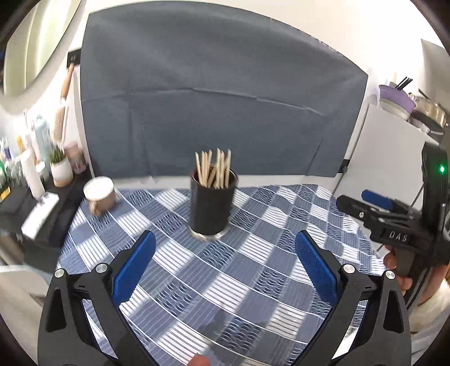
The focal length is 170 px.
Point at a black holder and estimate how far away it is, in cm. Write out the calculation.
Pixel: (210, 203)
Edge pixels: (190, 203), (231, 204)
Span in the image = √((231 - 190)² + (204 - 203)²) = 41 px
Physical span ≈ 9.2 cm
Depth = focal length × physical span / span in the image = 170 × 9.2 / 41 = 38.1 cm
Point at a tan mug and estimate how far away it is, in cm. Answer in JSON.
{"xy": [99, 191], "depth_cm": 40.5}
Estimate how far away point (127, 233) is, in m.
0.388
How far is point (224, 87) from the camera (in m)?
0.476
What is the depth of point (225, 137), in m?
0.578
